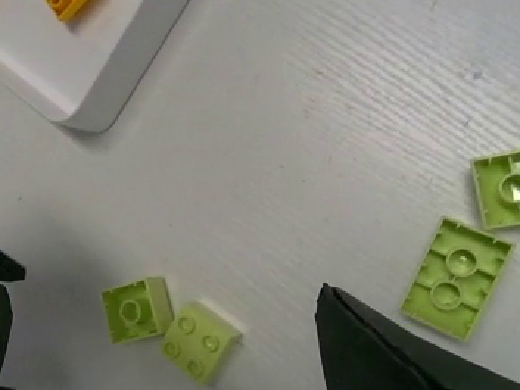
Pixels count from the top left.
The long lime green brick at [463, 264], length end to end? About 1.8 inches
